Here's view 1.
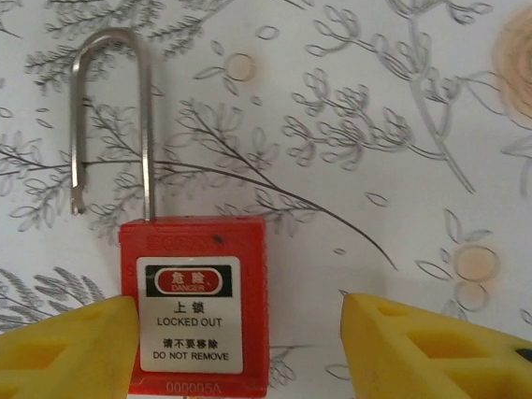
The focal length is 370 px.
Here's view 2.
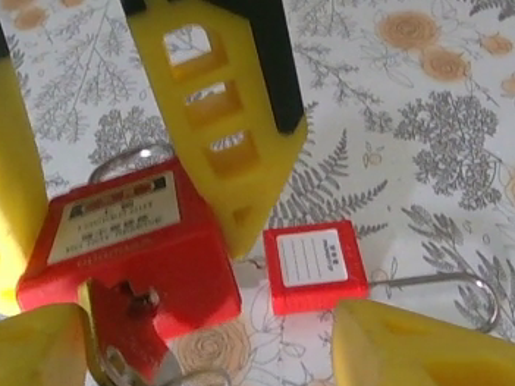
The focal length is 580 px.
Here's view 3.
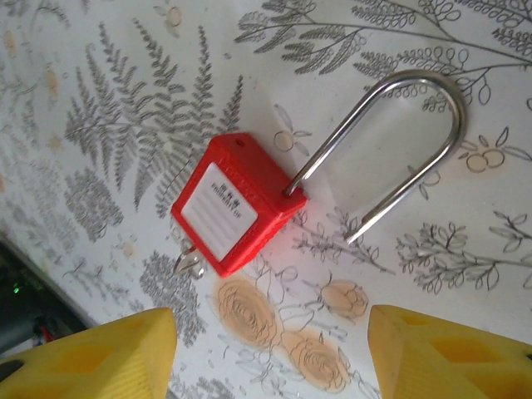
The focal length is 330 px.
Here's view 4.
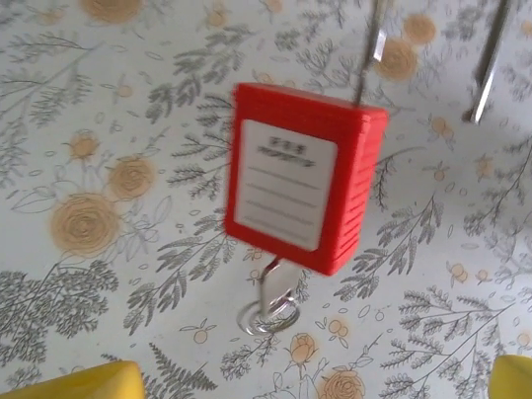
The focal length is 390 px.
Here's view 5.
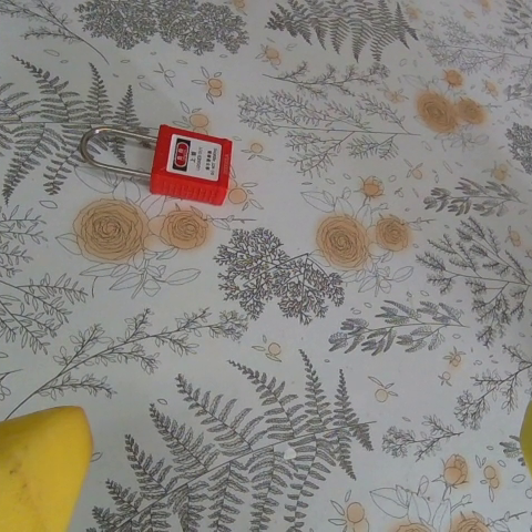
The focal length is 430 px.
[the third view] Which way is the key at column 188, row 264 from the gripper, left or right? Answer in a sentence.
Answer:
In the photo, the key at column 188, row 264 is found to the left of the gripper.
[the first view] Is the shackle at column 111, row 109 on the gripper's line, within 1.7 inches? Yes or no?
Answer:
no
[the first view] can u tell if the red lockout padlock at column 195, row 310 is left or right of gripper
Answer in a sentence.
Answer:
In the photo, the red lockout padlock at column 195, row 310 is found to the left of the gripper.
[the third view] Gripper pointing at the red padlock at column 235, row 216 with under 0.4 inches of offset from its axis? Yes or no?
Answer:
no
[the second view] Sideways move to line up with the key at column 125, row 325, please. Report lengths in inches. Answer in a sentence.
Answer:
Seen from the wrist camera, the key at column 125, row 325 is offset from the fingertips by 0.6 inches left.
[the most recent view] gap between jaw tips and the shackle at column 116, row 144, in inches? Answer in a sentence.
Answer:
Distance from the claw tips to the shackle at column 116, row 144 is estimated at 9.3 inches.
